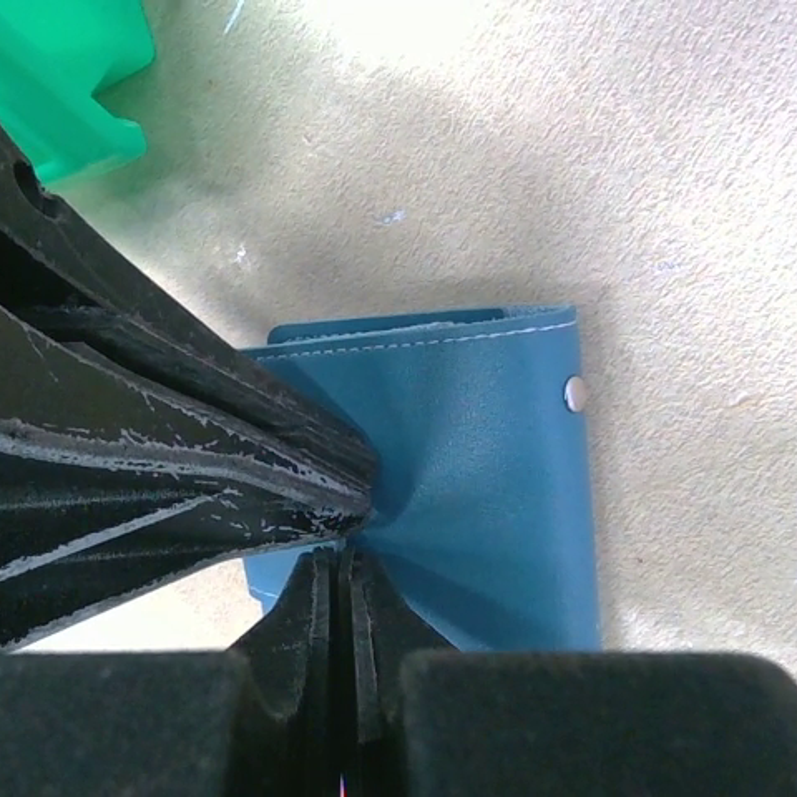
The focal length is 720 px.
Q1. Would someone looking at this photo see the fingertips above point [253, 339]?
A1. No.

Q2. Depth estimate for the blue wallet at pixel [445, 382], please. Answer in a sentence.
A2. The blue wallet at pixel [445, 382] appears at a camera distance of 137 millimeters.

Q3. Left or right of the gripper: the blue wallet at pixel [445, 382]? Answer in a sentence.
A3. The side of the gripper that the blue wallet at pixel [445, 382] is on is the right.

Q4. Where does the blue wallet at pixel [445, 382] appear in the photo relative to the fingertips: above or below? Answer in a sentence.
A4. In the photo, the blue wallet at pixel [445, 382] is above the fingertips.

